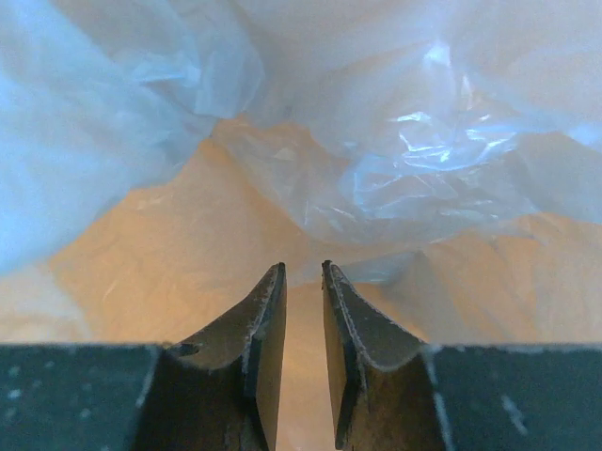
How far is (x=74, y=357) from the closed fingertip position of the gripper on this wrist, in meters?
0.118

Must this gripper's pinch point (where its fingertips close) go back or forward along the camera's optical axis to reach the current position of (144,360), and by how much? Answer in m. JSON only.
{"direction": "back", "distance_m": 0.116}

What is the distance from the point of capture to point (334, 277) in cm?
12.6

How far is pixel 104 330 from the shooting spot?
0.749 feet

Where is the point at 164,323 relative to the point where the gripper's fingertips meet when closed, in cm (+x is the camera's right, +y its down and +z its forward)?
(-7.7, 3.7, 7.6)

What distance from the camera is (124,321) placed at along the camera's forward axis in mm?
226

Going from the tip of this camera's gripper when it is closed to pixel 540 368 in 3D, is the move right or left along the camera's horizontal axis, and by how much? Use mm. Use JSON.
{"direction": "right", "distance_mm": 18}

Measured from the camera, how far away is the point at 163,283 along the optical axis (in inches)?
8.78

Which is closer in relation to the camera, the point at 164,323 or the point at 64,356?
the point at 64,356

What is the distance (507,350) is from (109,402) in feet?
0.106

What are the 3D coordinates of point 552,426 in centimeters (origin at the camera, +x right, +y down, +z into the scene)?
(1.9, 1.5, 2.9)

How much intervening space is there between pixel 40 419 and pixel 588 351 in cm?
4.4

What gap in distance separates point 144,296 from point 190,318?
28 millimetres

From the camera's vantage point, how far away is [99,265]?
0.727 feet

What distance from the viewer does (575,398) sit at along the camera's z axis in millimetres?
31

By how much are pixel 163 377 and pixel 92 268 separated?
8.32 inches

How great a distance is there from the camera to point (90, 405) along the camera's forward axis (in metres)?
0.031

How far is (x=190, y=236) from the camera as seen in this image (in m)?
0.215

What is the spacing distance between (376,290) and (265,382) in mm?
165

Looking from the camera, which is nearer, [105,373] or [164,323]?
[105,373]

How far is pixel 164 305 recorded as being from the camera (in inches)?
8.83

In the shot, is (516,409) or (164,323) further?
(164,323)

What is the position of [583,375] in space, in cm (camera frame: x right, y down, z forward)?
(2.3, 1.2, 3.2)

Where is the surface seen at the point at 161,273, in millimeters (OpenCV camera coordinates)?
(-76, 26, 222)

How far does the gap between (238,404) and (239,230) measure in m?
0.160
